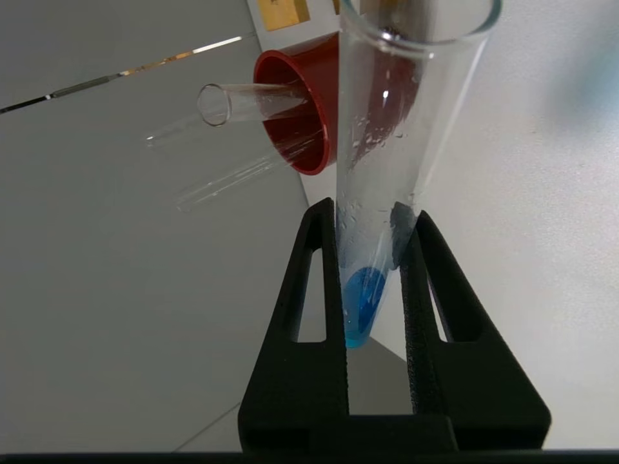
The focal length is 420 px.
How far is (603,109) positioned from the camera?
0.192 m

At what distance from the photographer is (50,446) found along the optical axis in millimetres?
439

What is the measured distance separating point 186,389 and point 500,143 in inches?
17.55

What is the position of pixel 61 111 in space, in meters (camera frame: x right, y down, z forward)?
(-0.210, -0.102, 0.362)

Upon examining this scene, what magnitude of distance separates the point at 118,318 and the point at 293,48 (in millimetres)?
335

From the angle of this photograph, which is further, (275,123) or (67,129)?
(67,129)

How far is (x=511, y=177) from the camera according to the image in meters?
0.255

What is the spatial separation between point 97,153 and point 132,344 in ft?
0.673

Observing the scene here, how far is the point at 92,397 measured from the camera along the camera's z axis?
45.0 centimetres

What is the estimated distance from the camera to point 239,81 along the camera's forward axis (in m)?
0.433

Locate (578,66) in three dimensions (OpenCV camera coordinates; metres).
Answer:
(0.130, -0.080, 0.192)

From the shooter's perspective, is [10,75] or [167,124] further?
[167,124]

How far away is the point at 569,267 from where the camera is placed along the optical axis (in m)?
0.251

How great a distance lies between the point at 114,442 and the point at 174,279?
20.0 centimetres

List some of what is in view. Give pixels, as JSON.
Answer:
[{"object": "dark red cup", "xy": [303, 116]}, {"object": "little blue liquid", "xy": [365, 303]}]

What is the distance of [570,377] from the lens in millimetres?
294

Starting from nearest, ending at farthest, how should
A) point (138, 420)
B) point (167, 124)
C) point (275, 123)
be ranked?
1. point (275, 123)
2. point (167, 124)
3. point (138, 420)

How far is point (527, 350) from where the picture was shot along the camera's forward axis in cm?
31.8
